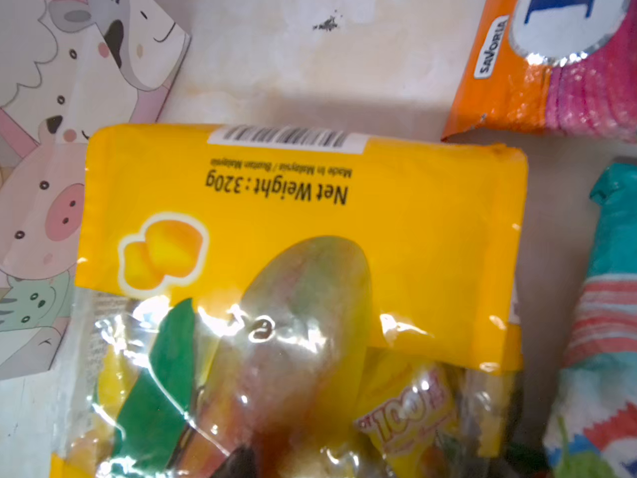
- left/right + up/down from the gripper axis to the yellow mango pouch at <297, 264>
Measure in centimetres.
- 1.9 cm left, 5.1 cm up
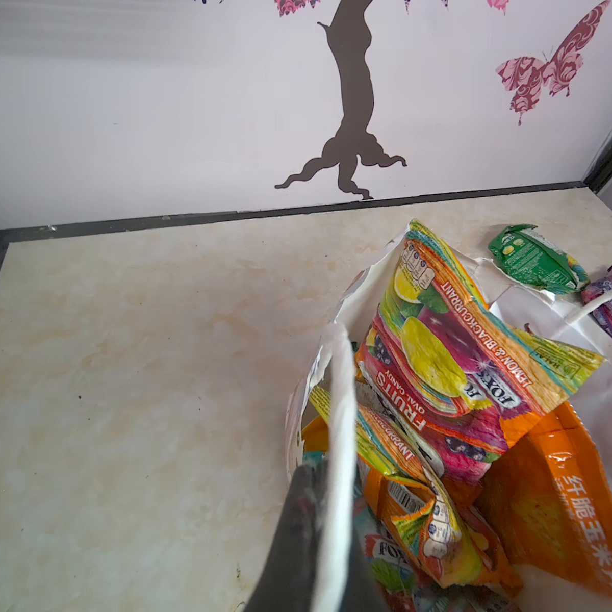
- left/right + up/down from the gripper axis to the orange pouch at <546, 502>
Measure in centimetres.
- 13.6 cm right, 10.1 cm down
